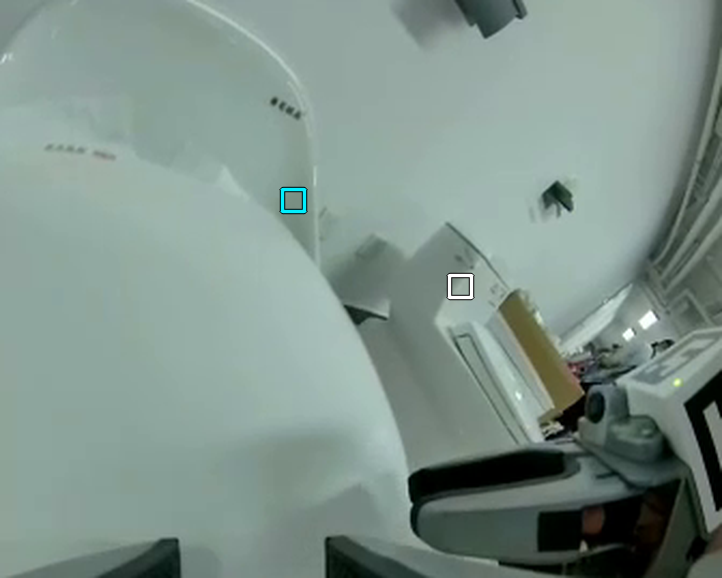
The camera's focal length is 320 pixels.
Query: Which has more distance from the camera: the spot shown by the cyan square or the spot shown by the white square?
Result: The spot shown by the white square
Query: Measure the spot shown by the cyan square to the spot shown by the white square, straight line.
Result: 68.5 centimeters
